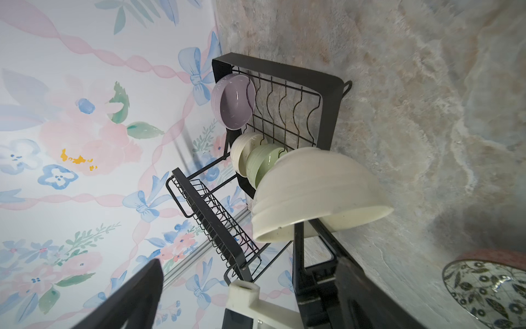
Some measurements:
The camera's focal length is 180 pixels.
What's the sideways correction so the jaws line up with the bowl at pixel (233, 101)? Give it in centimeters.
Answer:
4.7 cm to the left.
Give the up/down error between the gripper's forward axis and the bowl at pixel (233, 101), measured in the wrist camera view. Give it in centimeters.
Answer:
2.1 cm up.
Measured only along the gripper's pointing direction, how far away from the fingertips is the bowl at pixel (233, 101)? Give it in centimeters.
Answer:
37.9 cm.
